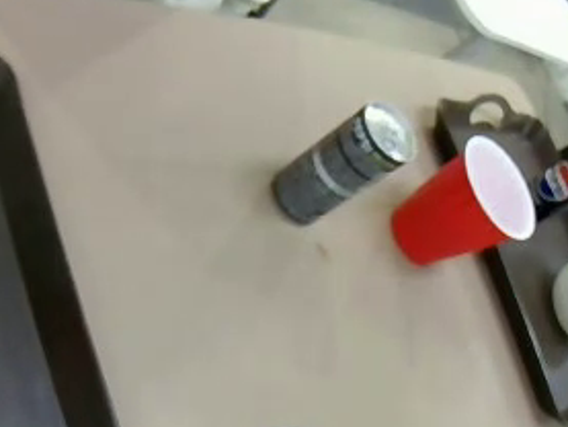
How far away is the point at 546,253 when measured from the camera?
2.912ft

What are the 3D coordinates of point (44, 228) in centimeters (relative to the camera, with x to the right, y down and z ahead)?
(-13.9, 0.7, 41.9)

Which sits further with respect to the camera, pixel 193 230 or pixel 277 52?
pixel 277 52

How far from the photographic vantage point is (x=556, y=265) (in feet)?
2.94

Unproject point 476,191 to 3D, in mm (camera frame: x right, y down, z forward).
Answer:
(159, -20, 603)

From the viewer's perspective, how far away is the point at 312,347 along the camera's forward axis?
553mm

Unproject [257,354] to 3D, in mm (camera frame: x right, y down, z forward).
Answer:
(-19, 98, 516)

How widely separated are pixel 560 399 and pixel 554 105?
333.8 centimetres

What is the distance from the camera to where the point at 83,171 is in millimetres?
485

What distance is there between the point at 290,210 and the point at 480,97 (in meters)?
0.40

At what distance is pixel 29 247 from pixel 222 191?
0.18 meters

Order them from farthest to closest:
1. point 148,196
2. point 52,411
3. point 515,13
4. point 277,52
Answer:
point 515,13, point 277,52, point 148,196, point 52,411

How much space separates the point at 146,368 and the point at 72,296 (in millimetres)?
76

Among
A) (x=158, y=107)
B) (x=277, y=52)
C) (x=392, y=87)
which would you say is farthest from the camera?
(x=392, y=87)

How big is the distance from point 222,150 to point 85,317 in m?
0.20

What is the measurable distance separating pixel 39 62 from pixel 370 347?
0.34 meters

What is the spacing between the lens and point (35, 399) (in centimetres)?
38.9

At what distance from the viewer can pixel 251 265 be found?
0.55 meters

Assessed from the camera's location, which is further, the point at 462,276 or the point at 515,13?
the point at 515,13

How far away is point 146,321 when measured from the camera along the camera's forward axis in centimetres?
46.7

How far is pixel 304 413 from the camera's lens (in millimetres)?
520

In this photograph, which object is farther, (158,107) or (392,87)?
(392,87)

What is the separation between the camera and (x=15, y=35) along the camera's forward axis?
0.50m
